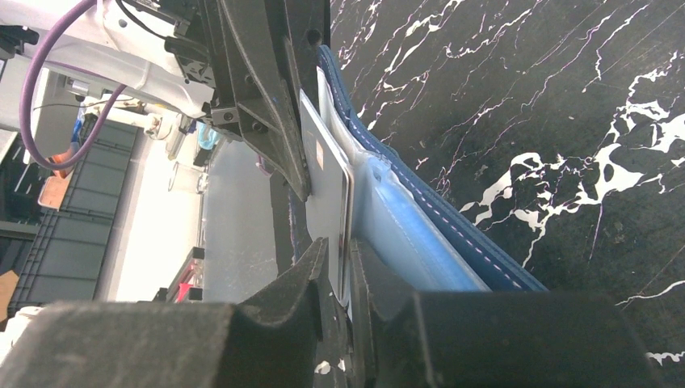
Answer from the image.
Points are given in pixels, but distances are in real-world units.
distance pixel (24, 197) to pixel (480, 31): 308 cm
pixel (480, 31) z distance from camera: 29 cm
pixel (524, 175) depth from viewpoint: 23 cm
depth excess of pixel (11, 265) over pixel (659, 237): 194 cm
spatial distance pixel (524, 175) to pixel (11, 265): 288 cm
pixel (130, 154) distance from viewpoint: 256 cm
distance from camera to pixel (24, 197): 236 cm
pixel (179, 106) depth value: 47 cm
